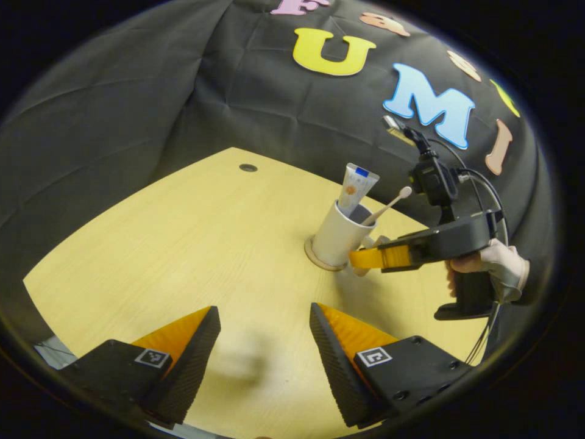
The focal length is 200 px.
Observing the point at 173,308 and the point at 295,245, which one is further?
the point at 295,245

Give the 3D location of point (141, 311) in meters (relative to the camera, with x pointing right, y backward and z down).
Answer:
(-0.181, -0.158, 0.131)

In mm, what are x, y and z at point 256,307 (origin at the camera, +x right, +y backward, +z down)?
(-44, -228, 132)

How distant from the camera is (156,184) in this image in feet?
1.201

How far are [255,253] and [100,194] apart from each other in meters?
0.727

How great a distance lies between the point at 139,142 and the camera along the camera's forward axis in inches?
22.58

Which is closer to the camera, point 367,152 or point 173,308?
point 173,308

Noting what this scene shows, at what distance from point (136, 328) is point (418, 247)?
1.168 feet

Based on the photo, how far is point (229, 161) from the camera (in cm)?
57.9

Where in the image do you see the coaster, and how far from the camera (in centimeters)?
(318, 262), 33.2 centimeters

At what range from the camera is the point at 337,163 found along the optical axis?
0.795 meters

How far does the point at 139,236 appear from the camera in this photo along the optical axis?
0.246 metres

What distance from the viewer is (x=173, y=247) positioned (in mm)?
257

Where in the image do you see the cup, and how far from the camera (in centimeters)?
[340,235], 30.5 centimeters

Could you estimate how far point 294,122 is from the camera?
29.61 inches

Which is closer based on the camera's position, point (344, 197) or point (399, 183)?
point (344, 197)

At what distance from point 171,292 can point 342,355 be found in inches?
8.79

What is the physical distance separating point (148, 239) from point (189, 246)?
0.072 metres

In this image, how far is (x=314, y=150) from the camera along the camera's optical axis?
0.792m

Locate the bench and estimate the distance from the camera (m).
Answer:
(167, 243), 0.258 m
